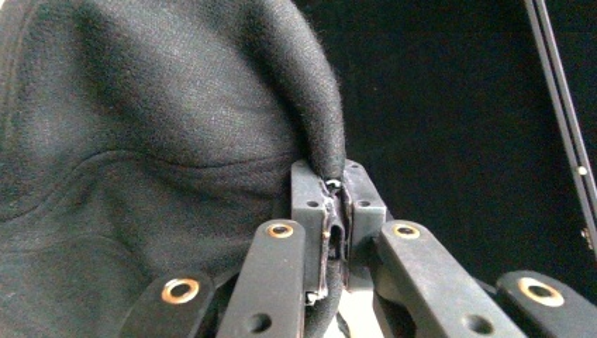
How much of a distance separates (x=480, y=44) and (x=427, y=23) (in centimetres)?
19.8

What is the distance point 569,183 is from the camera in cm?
91.3

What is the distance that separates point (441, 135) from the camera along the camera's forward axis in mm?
1128

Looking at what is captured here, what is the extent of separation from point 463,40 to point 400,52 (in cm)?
21.8

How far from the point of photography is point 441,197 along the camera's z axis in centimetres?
116.9

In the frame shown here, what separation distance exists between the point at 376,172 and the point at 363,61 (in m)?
0.468

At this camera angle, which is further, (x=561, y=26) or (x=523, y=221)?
(x=523, y=221)

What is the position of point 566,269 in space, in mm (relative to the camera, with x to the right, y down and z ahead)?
(854, 320, 967)

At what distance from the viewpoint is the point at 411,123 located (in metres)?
1.186

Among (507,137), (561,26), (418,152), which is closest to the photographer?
(561,26)

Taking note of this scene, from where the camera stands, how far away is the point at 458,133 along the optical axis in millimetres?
1090

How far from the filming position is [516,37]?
92.8 cm

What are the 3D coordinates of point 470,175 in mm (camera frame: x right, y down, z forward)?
(617, 22, 1089)

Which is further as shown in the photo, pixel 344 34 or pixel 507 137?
pixel 344 34

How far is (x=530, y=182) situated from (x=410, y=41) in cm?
63.3

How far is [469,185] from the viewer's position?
1097 millimetres

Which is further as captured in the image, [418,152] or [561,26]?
[418,152]

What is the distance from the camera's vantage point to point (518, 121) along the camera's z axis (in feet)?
3.171

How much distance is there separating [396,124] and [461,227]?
0.461 m

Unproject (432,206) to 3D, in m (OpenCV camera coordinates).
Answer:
(0.526, 0.145, 1.195)

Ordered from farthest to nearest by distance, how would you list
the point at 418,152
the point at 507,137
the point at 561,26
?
the point at 418,152, the point at 507,137, the point at 561,26

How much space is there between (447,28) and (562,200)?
2.178 ft

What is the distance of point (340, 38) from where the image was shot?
1302 mm
